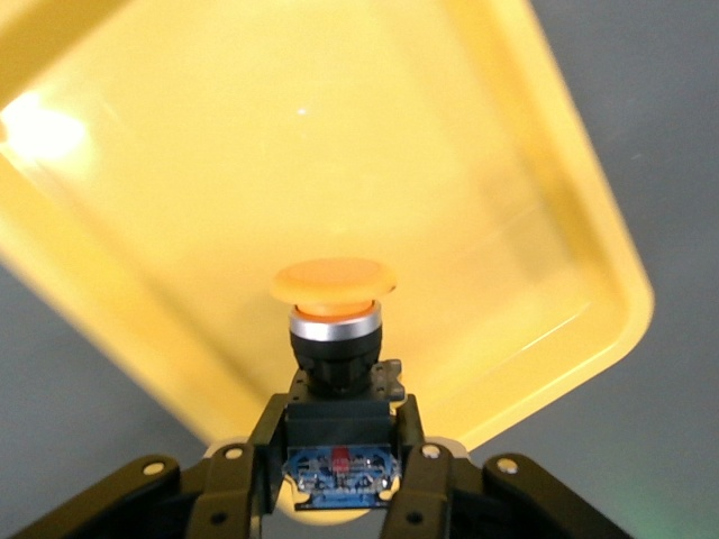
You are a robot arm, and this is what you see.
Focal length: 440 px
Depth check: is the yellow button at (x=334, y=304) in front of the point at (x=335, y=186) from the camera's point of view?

yes

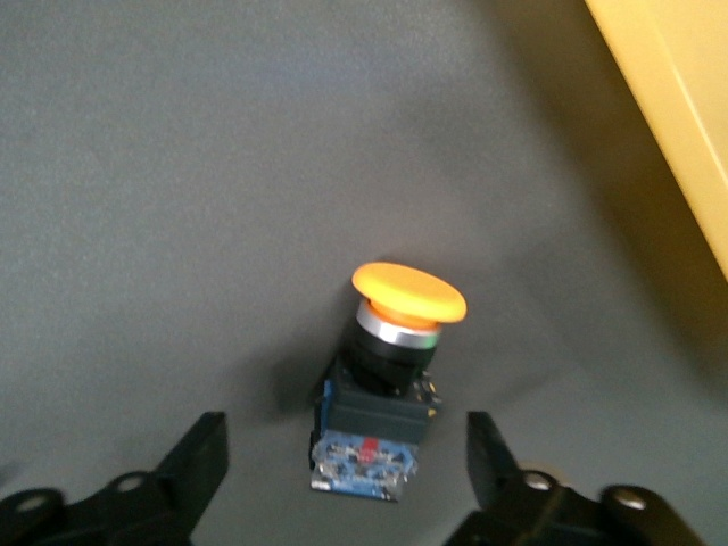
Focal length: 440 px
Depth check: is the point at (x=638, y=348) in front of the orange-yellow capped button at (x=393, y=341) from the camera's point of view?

no

